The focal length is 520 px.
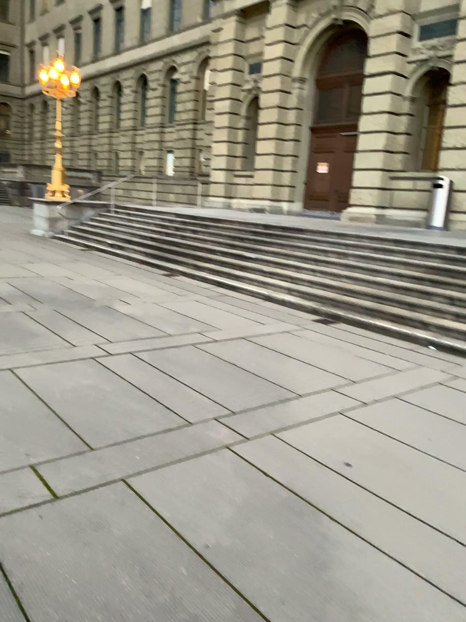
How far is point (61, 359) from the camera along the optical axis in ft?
15.6

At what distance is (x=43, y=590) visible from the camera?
2.03 meters

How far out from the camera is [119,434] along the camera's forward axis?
3418 mm

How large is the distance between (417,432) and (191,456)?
70.3 inches

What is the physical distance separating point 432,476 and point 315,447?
2.45ft

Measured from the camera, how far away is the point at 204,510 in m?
2.66

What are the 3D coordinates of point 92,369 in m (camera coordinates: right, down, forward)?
(-1.25, 0.58, 4.61)

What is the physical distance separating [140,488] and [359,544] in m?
1.17

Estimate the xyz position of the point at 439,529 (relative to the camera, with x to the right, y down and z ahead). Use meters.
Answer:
(1.08, 1.18, 2.69)

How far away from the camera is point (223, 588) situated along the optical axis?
213 cm

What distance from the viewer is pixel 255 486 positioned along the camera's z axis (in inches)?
116

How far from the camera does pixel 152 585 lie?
211 cm

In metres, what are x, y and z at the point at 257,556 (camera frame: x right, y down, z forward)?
(0.11, 1.15, 2.35)

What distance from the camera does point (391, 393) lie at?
4691mm

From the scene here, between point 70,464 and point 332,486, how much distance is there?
1537 millimetres

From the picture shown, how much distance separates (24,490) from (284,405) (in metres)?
2.12

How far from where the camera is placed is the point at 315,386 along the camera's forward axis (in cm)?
472
